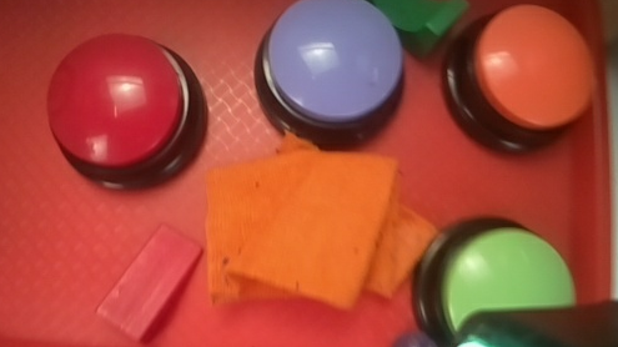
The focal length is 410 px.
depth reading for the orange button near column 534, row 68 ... 0.219 m
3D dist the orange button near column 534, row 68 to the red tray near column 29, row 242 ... 0.312 m
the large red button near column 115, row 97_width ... 0.073 m
